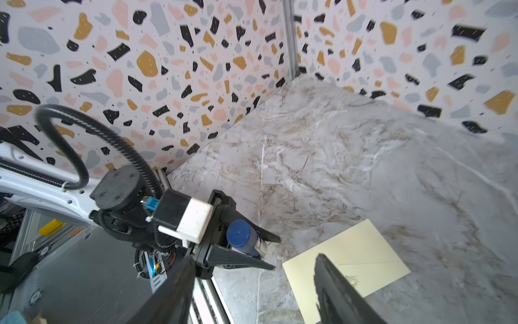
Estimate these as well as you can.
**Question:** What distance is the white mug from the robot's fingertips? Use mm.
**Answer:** no white mug visible

